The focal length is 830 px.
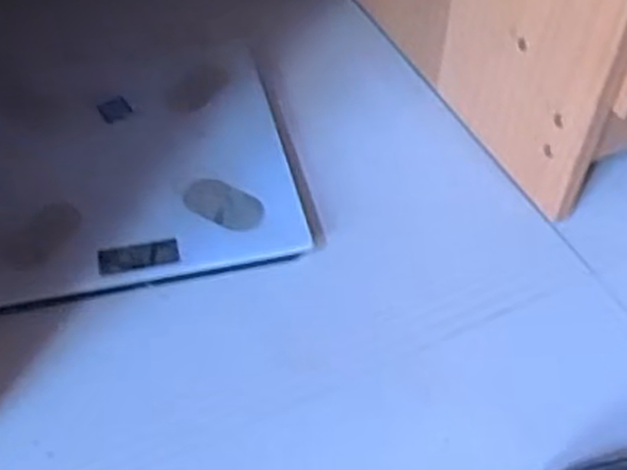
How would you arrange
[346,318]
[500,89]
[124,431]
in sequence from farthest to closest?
1. [500,89]
2. [346,318]
3. [124,431]

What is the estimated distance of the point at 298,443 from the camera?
56.3cm

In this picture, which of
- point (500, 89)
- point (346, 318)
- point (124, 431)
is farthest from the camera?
point (500, 89)

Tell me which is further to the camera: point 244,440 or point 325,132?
point 325,132

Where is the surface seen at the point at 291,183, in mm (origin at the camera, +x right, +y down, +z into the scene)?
(-18, -42, 669)

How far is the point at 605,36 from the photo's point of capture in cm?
53.8

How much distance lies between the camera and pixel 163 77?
0.736 metres

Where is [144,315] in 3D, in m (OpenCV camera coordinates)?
(-0.122, 0.058, 0.595)

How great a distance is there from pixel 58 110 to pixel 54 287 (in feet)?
0.581

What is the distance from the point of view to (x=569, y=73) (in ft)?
1.913

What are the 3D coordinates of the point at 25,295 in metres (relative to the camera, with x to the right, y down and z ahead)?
(-0.208, 0.043, 0.594)

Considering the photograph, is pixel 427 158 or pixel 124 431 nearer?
pixel 124 431

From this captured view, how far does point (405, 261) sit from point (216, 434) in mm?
194

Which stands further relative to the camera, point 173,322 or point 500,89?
point 500,89

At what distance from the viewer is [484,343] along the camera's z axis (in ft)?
1.980

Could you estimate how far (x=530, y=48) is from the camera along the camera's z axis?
61.5 cm

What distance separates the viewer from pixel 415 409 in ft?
1.905

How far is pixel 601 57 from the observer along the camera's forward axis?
1.796 ft

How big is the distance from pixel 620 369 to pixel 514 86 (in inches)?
8.98

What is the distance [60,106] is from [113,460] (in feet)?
1.038

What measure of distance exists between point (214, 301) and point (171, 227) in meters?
0.070

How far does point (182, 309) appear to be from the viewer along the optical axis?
1.967 ft

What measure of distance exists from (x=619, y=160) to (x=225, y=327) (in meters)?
0.366
